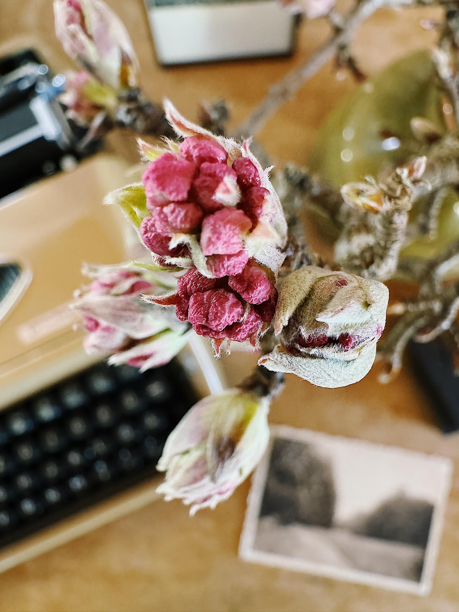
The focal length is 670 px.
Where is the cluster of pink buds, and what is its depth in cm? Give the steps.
Location: (210, 229)
Endpoints: (166, 101), (253, 343)
Apparent size = √((253 − 166)² + (343 − 101)²) = 257 px
Actual size ≈ 4.1 cm
Distance = focal length × actual size ÷ apparent size = 670 × 4.1 ÷ 257 = 10.7 cm
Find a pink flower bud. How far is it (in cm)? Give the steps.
Location: (327, 325)
Endpoints: (297, 374), (359, 276)
Apparent size = √((359 − 297)² + (374 − 276)²) = 116 px
Actual size ≈ 1.9 cm
Distance = focal length × actual size ÷ apparent size = 670 × 1.9 ÷ 116 = 11.0 cm
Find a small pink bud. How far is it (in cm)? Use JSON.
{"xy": [167, 179], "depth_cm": 10.2}
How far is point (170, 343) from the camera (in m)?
0.142
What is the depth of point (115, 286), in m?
0.134
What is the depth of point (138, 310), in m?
0.133
